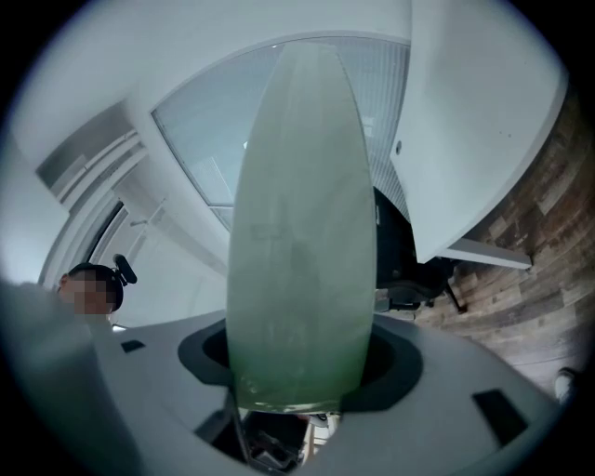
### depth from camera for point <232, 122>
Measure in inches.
About 25.5 in

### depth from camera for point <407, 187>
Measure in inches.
About 17.3 in

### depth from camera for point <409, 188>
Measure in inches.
About 16.7 in

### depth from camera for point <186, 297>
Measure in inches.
About 82.5 in

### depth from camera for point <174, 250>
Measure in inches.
About 72.9 in

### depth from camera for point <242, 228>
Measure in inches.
About 2.8 in

